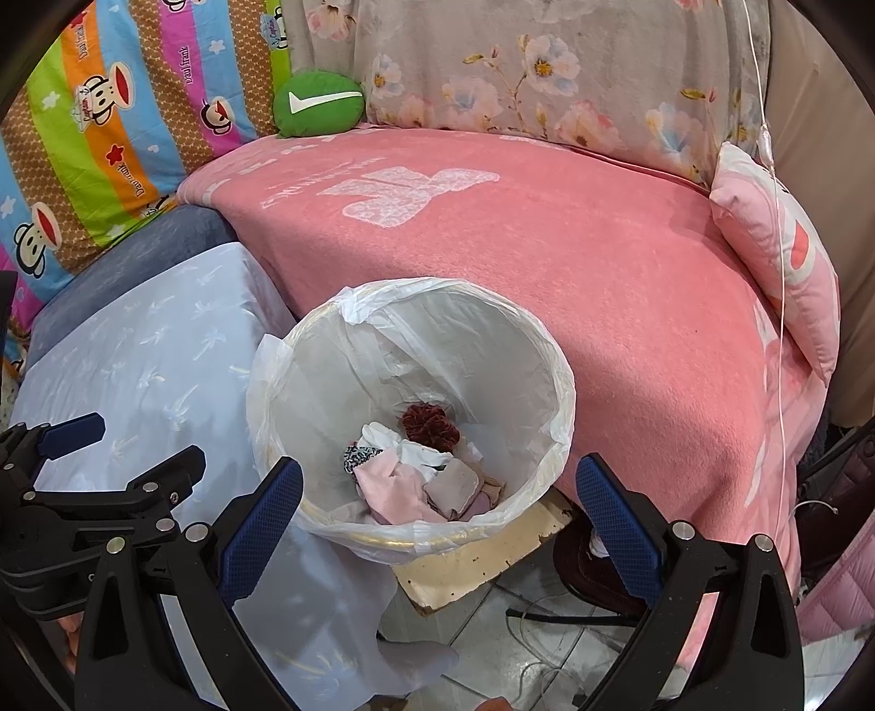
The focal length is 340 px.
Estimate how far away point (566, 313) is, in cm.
28.1
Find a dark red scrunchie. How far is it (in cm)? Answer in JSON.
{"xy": [426, 425], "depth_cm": 45.3}
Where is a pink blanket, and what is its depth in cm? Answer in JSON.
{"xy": [666, 334], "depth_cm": 26.2}
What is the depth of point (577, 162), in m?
0.600
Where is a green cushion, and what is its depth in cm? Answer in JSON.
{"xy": [332, 117], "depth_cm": 91.9}
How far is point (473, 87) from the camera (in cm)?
70.7
